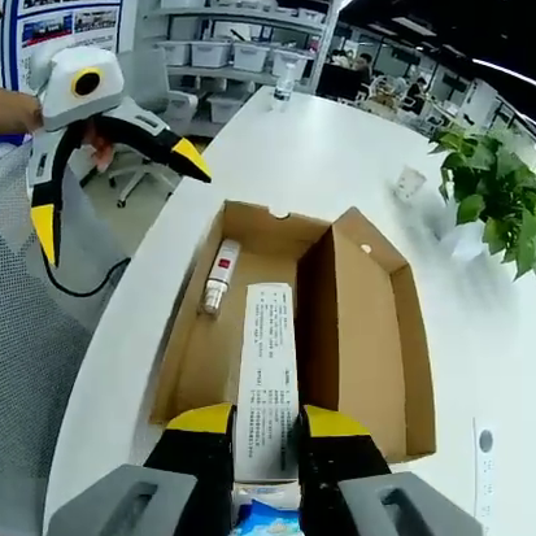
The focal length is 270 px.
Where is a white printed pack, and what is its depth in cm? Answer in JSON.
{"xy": [268, 379], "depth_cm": 12.2}
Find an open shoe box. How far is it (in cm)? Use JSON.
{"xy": [360, 334], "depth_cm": 28.6}
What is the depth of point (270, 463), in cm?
9.1
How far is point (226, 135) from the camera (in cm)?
69.8
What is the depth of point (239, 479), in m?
0.085
